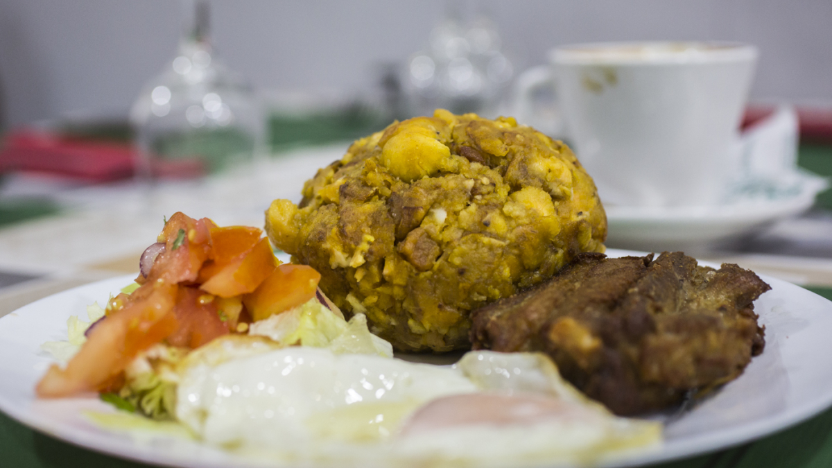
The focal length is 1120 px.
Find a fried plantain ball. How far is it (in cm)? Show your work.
Location: (441, 224)
Endpoints: (274, 244), (595, 191)
Apparent size = sqrt((595 - 274)**2 + (244 - 191)**2) = 325 px
True size ~ 9.7 cm
Depth = focal length * true size / apparent size = 1120 * 9.7 / 325 = 33.4 cm
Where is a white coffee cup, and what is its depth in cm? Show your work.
Location: (656, 116)
Endpoints: (557, 93), (737, 135)
Apparent size = sqrt((737 - 557)**2 + (135 - 93)**2) = 185 px
True size ~ 8.7 cm
Depth = focal length * true size / apparent size = 1120 * 8.7 / 185 = 52.7 cm
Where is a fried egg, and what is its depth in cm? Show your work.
Location: (399, 410)
Endpoints: (179, 400), (659, 426)
Apparent size = sqrt((659 - 179)**2 + (426 - 400)**2) = 481 px
True size ~ 11.3 cm
Depth = focal length * true size / apparent size = 1120 * 11.3 / 481 = 26.3 cm
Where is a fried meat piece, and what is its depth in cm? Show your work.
Location: (633, 327)
Endpoints: (471, 330), (760, 327)
Apparent size = sqrt((760 - 471)**2 + (330 - 327)**2) = 289 px
True size ~ 7.3 cm
Depth = focal length * true size / apparent size = 1120 * 7.3 / 289 = 28.3 cm
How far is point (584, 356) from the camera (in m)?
0.272
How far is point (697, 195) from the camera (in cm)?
54.5
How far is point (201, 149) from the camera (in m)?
0.735
